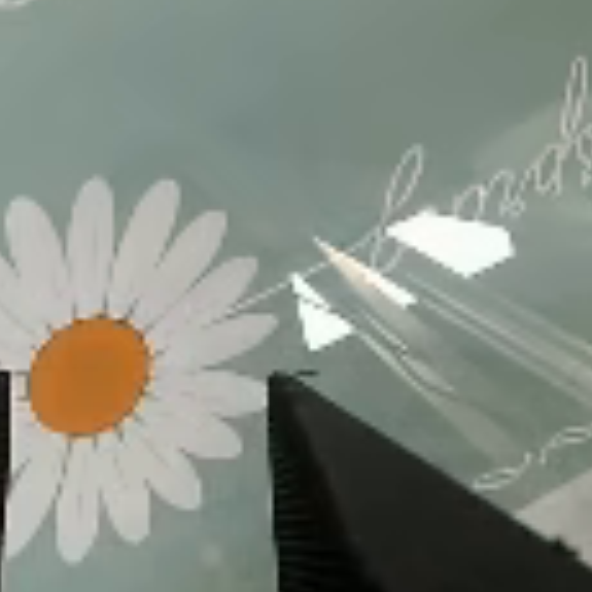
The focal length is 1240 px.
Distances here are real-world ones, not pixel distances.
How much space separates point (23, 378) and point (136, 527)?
66 millimetres

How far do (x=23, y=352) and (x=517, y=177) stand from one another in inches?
6.60

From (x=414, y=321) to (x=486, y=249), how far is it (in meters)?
0.033

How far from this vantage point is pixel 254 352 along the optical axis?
0.375 metres

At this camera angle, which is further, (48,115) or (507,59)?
(507,59)

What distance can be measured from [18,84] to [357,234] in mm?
119

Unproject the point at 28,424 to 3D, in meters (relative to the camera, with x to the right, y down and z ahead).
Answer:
(-0.075, 0.036, 0.344)

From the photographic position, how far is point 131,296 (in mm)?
346

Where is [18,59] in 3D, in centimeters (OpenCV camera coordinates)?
(-7.0, -6.0, 30.4)

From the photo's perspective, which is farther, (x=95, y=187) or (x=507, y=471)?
(x=507, y=471)

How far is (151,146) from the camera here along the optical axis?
33.2 centimetres

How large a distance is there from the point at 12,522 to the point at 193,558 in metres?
0.064

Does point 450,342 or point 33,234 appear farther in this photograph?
point 450,342

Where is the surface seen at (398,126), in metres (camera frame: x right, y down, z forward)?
(0.030, -0.051, 0.371)

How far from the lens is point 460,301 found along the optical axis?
409 millimetres

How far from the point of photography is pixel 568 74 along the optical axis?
0.397m

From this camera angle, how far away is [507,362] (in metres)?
0.429

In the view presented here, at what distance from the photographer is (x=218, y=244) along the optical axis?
1.164 ft

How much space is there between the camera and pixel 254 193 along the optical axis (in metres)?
0.354

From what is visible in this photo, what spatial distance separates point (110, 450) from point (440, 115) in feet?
0.460

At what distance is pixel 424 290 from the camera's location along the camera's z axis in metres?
0.400
